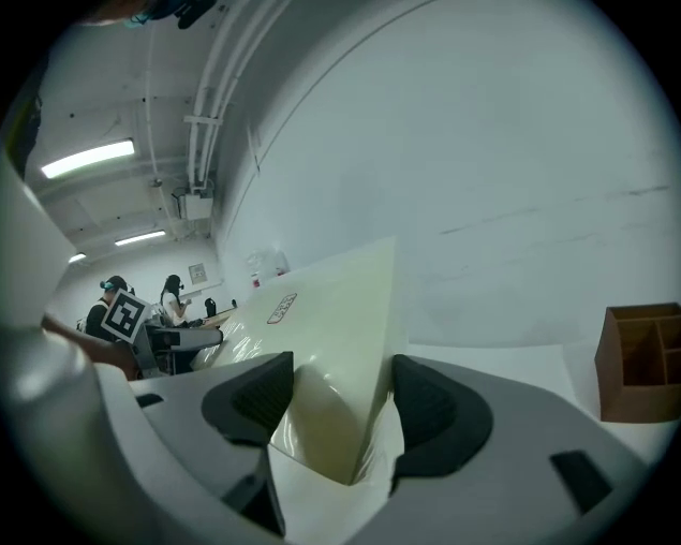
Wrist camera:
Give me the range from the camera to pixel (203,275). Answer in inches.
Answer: 152.7
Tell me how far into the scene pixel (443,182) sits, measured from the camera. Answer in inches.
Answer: 17.4
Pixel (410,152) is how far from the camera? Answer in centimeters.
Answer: 47.9
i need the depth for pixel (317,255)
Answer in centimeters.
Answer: 96.5
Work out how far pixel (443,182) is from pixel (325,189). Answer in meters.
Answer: 0.564
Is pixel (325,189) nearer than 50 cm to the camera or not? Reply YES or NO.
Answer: NO
